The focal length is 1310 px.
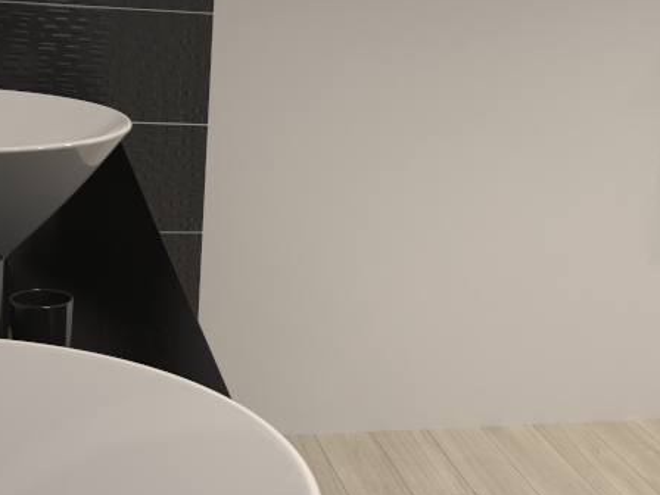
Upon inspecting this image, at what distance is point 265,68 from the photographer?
3320 millimetres

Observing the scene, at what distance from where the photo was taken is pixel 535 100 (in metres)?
3.51

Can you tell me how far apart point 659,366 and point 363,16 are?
4.52ft

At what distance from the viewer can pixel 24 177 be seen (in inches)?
69.6

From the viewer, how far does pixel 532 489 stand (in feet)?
10.9

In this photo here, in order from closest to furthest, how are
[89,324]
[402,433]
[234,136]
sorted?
[89,324]
[234,136]
[402,433]

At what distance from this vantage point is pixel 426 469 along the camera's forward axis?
11.2 feet

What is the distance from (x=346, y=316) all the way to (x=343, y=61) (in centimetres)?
69

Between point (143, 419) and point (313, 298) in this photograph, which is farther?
point (313, 298)

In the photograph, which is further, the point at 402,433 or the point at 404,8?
the point at 402,433

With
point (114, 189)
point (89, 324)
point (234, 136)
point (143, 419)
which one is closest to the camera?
point (143, 419)

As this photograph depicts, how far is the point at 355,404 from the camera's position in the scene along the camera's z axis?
3617mm

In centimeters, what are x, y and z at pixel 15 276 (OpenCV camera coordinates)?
(-45, 4, 192)

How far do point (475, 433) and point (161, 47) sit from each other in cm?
137

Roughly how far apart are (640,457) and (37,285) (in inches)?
85.5

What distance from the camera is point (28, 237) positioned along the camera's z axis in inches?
83.7

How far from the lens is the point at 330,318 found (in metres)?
3.54

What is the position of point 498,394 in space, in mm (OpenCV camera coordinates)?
(480, 416, 3712)

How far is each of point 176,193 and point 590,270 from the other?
1193 mm

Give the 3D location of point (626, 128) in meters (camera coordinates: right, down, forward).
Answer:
(0.83, -0.33, 3.59)

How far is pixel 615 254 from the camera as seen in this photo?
368 cm

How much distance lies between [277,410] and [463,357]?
21.1 inches

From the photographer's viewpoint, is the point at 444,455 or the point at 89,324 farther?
the point at 444,455
